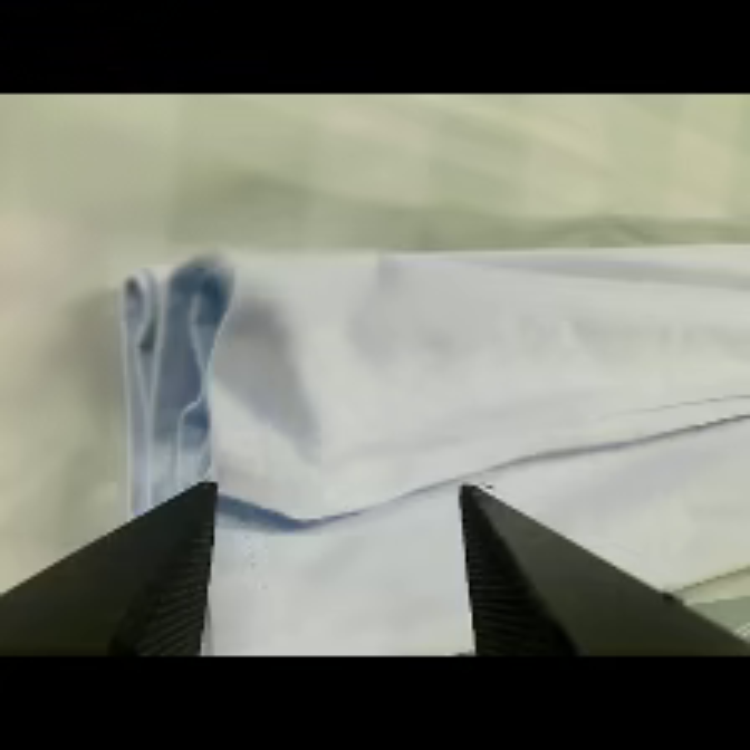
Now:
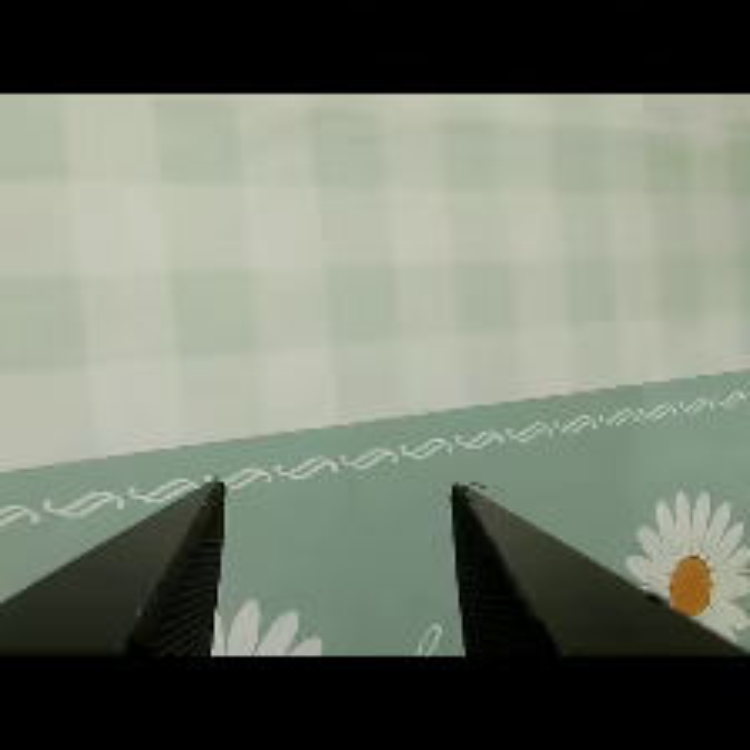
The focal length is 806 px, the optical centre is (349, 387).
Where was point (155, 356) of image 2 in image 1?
[347, 525]
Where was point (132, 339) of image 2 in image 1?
[326, 500]
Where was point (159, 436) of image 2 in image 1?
[325, 636]
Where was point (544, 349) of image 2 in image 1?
[737, 544]
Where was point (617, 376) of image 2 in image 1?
out of view
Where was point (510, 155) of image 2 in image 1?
out of view
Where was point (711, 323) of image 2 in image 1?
out of view
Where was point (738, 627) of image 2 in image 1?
out of view
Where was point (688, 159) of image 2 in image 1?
out of view
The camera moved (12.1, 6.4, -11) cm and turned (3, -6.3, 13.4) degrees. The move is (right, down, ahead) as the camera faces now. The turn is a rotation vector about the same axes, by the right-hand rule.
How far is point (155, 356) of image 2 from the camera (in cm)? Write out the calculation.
In image 1: (347, 525)
Lens distortion: small
With the camera's turn undone = (347, 525) rotated by (-3, 6.3, -13.4) degrees = (473, 556)
Parallax in x = 473 - 155 = 318 px
Pixels from centre = 473 - 349 = 124 px
Depth = (focal length * move right - pixels from centre * move ahead) / parallax = (806 * 12.1 - 124 * (-11)) / 318 = (9752.6 - (-1364)) / 318 = 11116.6 / 318 = 35.0 cm
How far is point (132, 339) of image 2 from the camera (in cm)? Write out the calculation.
In image 1: (326, 500)
Lens distortion: small
With the camera's turn undone = (326, 500) rotated by (-3, 6.3, -13.4) degrees = (446, 536)
Parallax in x = 446 - 132 = 314 px
Pixels from centre = 446 - 349 = 97 px
Depth = (focal length * move right - pixels from centre * move ahead) / parallax = (806 * 12.1 - 97 * (-11)) / 314 = (9752.6 - (-1067)) / 314 = 10819.6 / 314 = 34.5 cm
